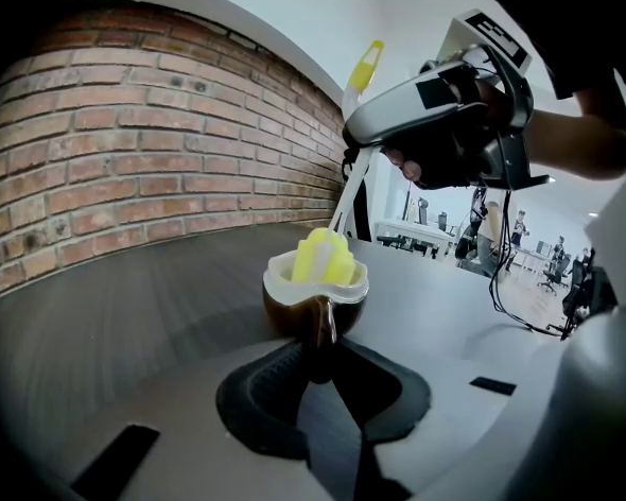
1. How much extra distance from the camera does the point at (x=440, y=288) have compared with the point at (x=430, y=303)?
roughly 4.3 cm
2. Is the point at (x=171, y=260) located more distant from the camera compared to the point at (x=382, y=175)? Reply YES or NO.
NO
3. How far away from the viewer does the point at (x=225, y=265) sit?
roughly 27.0 cm
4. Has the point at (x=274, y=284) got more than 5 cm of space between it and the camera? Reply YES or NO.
YES
